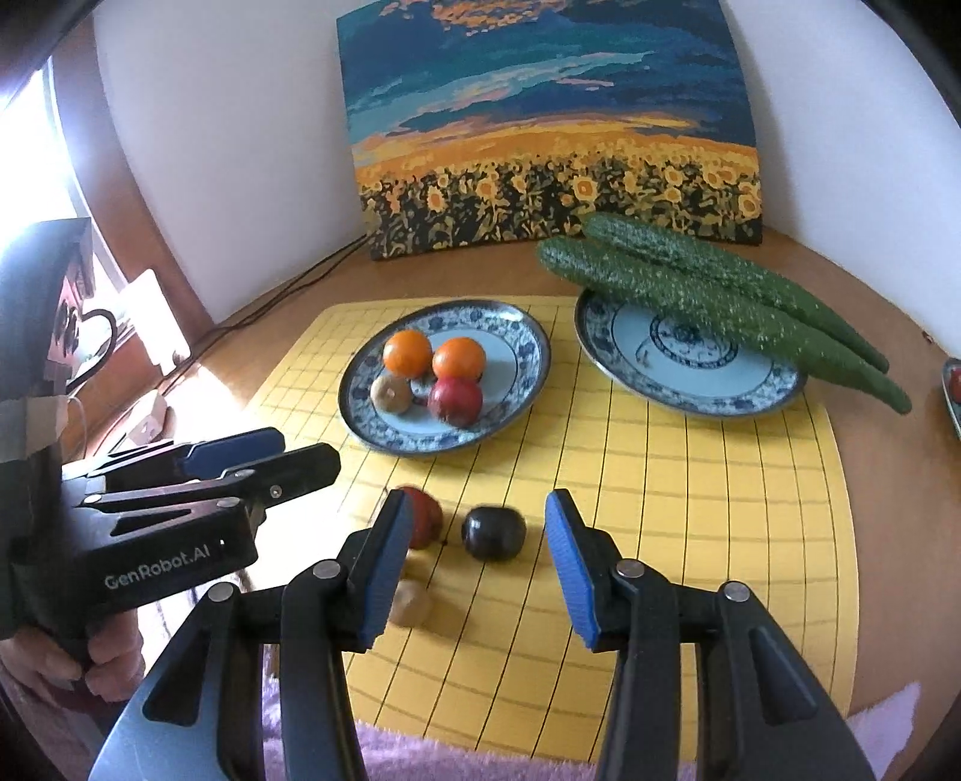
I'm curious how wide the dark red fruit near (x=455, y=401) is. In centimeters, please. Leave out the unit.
3.0
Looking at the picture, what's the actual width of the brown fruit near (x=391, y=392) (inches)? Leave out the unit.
1.1
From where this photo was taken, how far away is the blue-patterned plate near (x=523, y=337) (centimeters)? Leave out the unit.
25.6
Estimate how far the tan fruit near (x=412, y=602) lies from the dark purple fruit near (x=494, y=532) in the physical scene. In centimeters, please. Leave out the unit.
4.8
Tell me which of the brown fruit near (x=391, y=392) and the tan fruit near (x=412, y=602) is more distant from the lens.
brown fruit
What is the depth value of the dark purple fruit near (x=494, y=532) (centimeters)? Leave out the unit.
15.2
